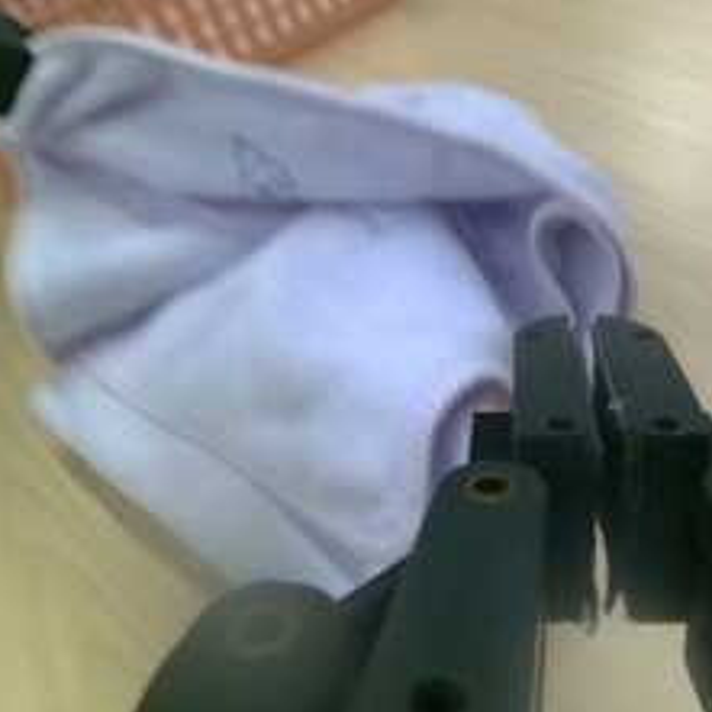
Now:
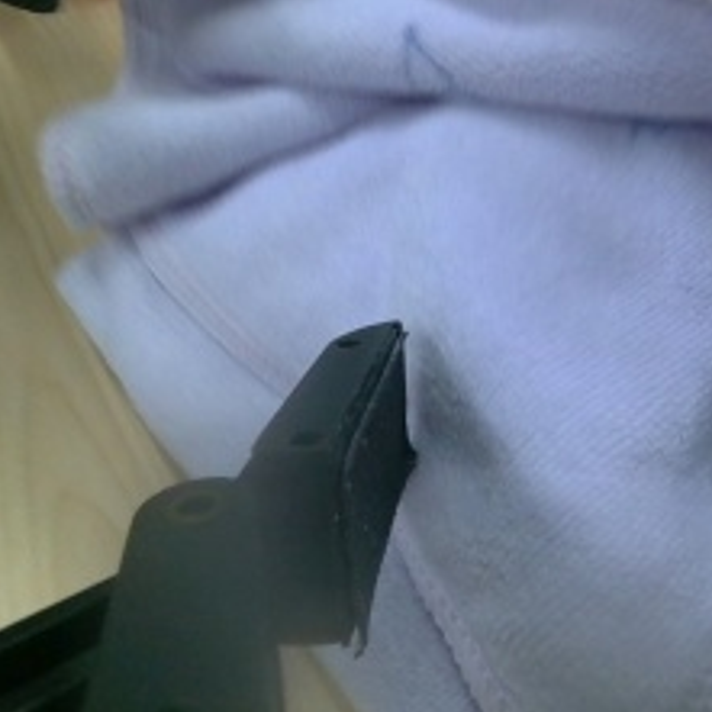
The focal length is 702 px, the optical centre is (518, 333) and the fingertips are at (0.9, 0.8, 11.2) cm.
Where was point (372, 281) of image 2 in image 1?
[239, 349]
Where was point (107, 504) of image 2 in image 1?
[72, 558]
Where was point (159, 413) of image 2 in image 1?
[118, 472]
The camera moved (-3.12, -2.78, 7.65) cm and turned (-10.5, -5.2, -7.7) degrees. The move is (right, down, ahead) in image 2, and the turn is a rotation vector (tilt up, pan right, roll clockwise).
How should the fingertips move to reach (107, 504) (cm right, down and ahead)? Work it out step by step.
Same point in image 1: (72, 558)
Lens distortion: small
Without the rotation = (72, 558) rotated by (10.5, 5.2, 7.7) degrees = (154, 363)
Shift in y = 363 - 504 = -141 px
Pixels from centre = 363 - 333 = 30 px
Depth = (focal length × move down - pixels from centre × move ahead) / shift = (702 × (-2.78) - 30 × 7.65) / (-141) = (-1951.56 - 229.5) / (-141) = -2181.06 / (-141) = 15.5 cm
Right of the camera = (x - centre x) × depth / focal length = (107 - 518) × 15.5 / 702 = -9.1 cm
Down from the camera = (y - centre y) × depth / focal length = (504 - 333) × 15.5 / 702 = 3.8 cm
From the fingertips = (right, down, depth) - fingertips = (-9.1, 3.8, 15.5) - (0.9, 0.8, 11.2) = (-10.0, 3.0, 4.3) cm
Is that point where the fingertips would close? no
